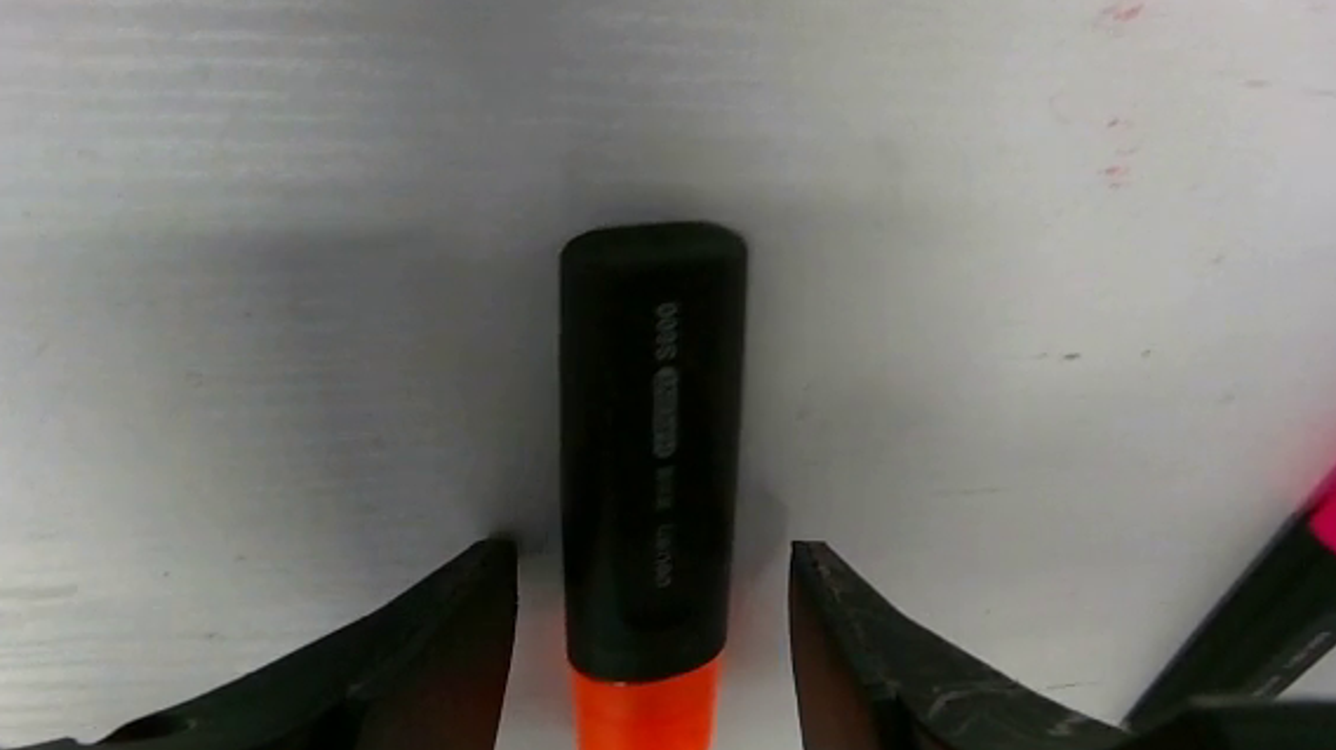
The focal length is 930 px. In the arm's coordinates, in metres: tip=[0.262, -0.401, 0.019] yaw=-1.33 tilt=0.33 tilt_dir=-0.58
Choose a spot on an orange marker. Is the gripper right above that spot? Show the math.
Orange marker: at (655, 295)
Where the gripper would land: (647, 559)
Error right in the image ~ 0.001 m
Error up in the image ~ 0.051 m
Image right, in the arm's axes = (cos(yaw), sin(yaw)) = (cos(-1.33), sin(-1.33)) = (0.238, -0.971)
Image up, in the arm's axes = (-sin(yaw), cos(yaw)) = (0.971, 0.238)
Move = error right * image right + error up * image up = 0.001 * (0.238, -0.971) + 0.051 * (0.971, 0.238) = (0.050, 0.011) m
New position = tip + move = (0.262, -0.401) + (0.050, 0.011) = (0.312, -0.390) m
Length of the move = sqrt(0.050**2 + 0.011**2) = 0.051 m
Lined up (within 0.02 m)? 0.051 >= 0.02, so no
